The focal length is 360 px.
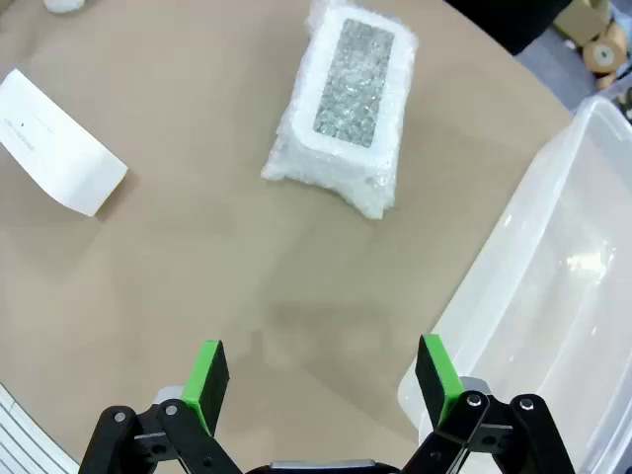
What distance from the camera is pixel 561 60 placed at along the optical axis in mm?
1593

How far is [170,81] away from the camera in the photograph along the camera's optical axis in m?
0.270

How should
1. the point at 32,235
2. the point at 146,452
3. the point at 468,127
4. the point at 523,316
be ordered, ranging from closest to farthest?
the point at 146,452, the point at 32,235, the point at 523,316, the point at 468,127

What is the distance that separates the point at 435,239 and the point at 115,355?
27.1 cm

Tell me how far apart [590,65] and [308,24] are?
2.323 meters

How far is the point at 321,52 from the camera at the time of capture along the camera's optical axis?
9.21 inches

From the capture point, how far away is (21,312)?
224 millimetres

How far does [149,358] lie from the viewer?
23.9 centimetres

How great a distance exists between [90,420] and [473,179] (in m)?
0.386

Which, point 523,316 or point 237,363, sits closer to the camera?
point 237,363

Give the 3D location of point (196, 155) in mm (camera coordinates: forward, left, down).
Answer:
(265, 94, -69)

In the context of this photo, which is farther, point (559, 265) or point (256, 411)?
point (559, 265)

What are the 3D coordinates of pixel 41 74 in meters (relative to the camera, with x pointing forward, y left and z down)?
(0.251, 0.271, -0.168)

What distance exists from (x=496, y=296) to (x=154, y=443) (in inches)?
7.34

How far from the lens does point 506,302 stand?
0.178 meters

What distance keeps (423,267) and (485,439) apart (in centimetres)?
19.9

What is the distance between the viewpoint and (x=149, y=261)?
0.249 m

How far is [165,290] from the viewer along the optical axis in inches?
9.76

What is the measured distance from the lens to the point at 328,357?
259 mm

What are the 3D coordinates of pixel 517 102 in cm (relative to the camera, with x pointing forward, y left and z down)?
(32.6, -21.8, -15.4)

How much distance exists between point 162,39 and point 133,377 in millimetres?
292

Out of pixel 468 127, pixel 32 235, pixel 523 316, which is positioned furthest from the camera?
pixel 468 127

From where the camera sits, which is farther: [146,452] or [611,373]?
[611,373]
